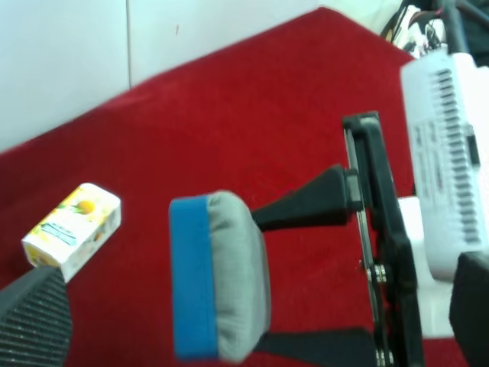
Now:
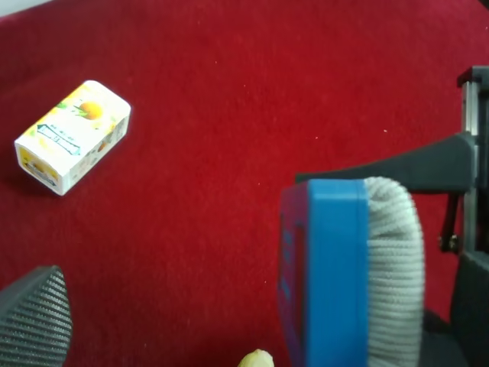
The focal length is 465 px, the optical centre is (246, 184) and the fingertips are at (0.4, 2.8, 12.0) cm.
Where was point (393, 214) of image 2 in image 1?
[223, 213]
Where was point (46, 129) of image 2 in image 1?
[48, 227]
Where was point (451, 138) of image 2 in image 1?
[327, 170]
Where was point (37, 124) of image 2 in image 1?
[40, 224]
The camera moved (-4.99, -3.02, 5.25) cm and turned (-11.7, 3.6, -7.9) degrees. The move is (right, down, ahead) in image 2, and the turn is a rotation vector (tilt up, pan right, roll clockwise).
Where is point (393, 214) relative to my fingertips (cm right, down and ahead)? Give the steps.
Same point in image 1: (223, 213)
Lens distortion: small
Without the rotation = (223, 213) rotated by (11.7, -3.6, 7.9) degrees = (196, 112)
Disparity in x = 196 − 393 = -197 px
Pixels from centre = 196 − 246 = -50 px
Depth = (focal length × move right − pixels from centre × move ahead) / disparity = (465 × (-4.99) − (-50) × 5.25) / (-197) = (-2320.35 − (-262.5)) / (-197) = -2057.85 / (-197) = 10.4 cm
Right of the camera = (x − centre x) × depth / focal length = (393 − 246) × 10.4 / 465 = 3.3 cm
Down from the camera = (y − centre y) × depth / focal length = (214 − 184) × 10.4 / 465 = 0.7 cm
From the fingertips = (right, down, depth) − fingertips = (3.3, 0.7, 10.4) − (0.4, 2.8, 12.0) = (2.9, -2.1, -1.6) cm
Would closing now pinch that exact spot? no
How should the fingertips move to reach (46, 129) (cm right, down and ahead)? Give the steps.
Same point in image 1: (48, 227)
Lens distortion: small
Without the rotation = (48, 227) rotated by (11.7, -3.6, 7.9) degrees = (13, 101)
Disparity in x = 13 − 46 = -33 px
Pixels from centre = 13 − 246 = -233 px
Depth = (focal length × move right − pixels from centre × move ahead) / disparity = (465 × (-4.99) − (-233) × 5.25) / (-33) = (-2320.35 − (-1223.25)) / (-33) = -1097.1 / (-33) = 33.2 cm
Right of the camera = (x − centre x) × depth / focal length = (46 − 246) × 33.2 / 465 = -14.3 cm
Down from the camera = (y − centre y) × depth / focal length = (129 − 184) × 33.2 / 465 = -3.9 cm
From the fingertips = (right, down, depth) − fingertips = (-14.3, -3.9, 33.2) − (0.4, 2.8, 12.0) = (-14.7, -6.7, 21.2) cm
Would closing now pinch that exact spot? no
